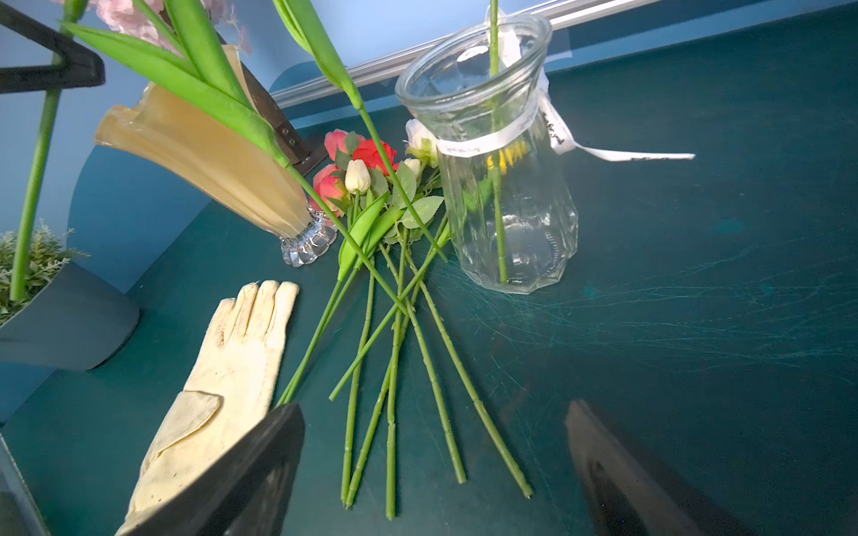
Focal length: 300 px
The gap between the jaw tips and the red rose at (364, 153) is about 394 mm.
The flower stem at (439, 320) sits 194 mm from the gripper's fingertips.
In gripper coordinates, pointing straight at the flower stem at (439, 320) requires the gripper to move down.
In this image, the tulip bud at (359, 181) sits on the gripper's left.
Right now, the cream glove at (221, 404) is 334 mm from the gripper tips.
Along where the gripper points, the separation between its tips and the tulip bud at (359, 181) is 336 mm.
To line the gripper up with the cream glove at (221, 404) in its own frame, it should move 224 mm to the left and 190 mm down.
